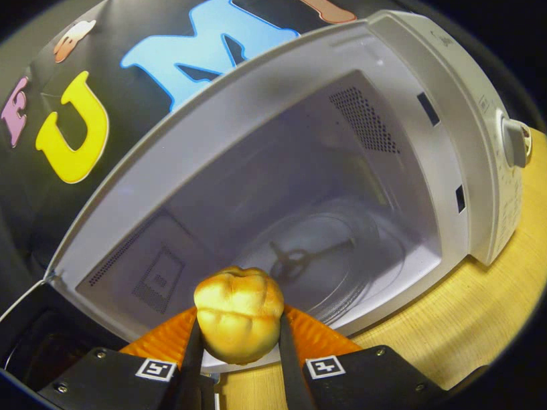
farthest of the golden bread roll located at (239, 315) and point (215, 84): the golden bread roll located at (239, 315)
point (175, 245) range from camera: 13 in
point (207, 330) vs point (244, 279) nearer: point (207, 330)
